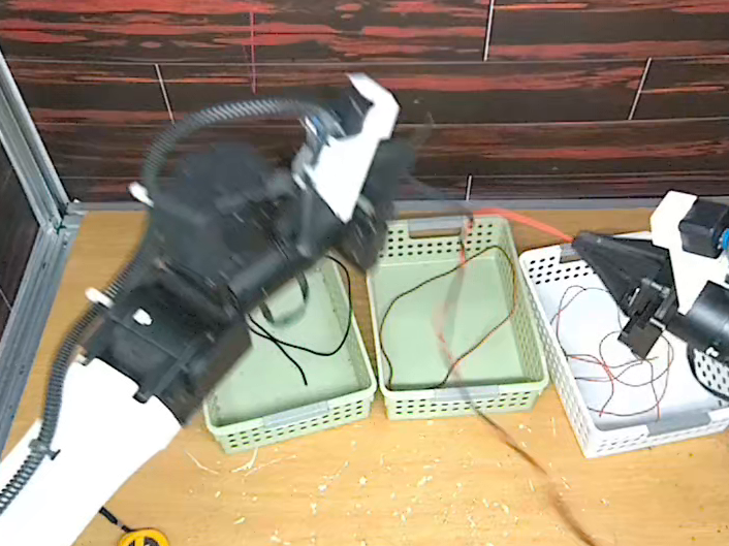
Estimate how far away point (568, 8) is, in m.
0.970
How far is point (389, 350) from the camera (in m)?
1.046
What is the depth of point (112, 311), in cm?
48.2
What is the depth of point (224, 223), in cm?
44.4
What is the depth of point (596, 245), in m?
0.624
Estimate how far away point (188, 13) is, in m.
0.968
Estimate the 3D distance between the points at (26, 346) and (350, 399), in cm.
49.8
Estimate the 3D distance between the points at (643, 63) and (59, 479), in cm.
91.5
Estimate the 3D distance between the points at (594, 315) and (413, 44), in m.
0.450
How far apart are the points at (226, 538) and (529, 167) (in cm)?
71.7
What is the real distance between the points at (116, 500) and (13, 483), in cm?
6.9
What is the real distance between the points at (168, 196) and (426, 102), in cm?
70.3
